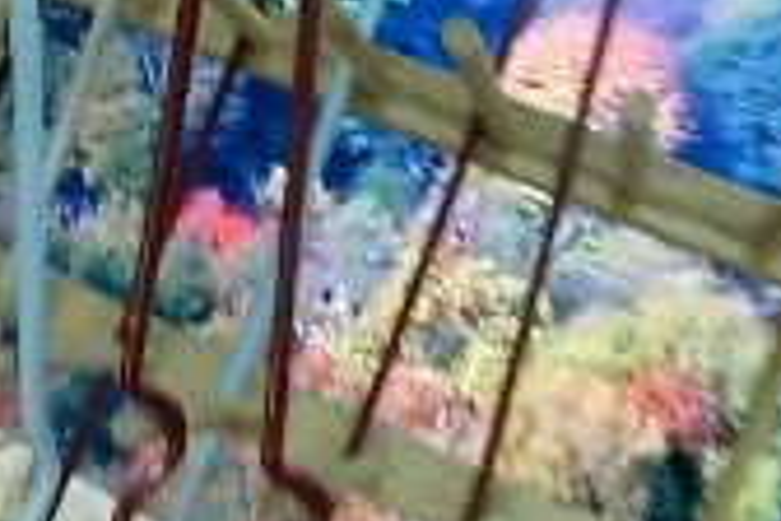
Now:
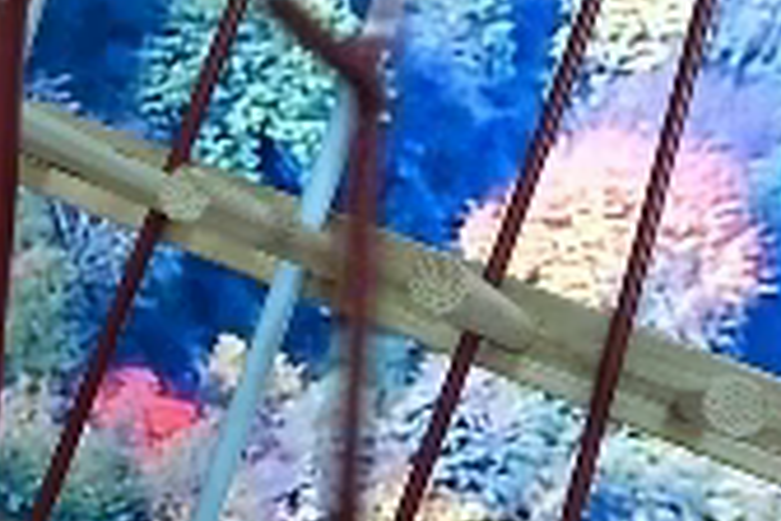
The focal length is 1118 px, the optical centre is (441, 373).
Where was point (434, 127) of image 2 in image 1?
[442, 9]
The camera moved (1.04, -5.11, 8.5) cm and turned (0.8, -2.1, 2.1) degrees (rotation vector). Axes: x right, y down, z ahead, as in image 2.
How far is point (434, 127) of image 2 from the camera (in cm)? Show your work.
Same point in image 1: (442, 9)
Lens distortion: small
With the camera's turn undone = (442, 9) rotated by (-0.8, 2.1, -2.1) degrees = (470, 25)
Parallax in y = 25 - 127 = -102 px
Pixels from centre = 25 - 373 = -348 px
Depth = (focal length * move down - pixels from centre * move ahead) / parallax = (1118 * (-5.11) - (-348) * 8.5) / (-102) = (-5712.98 - (-2958)) / (-102) = -2754.98 / (-102) = 27.0 cm
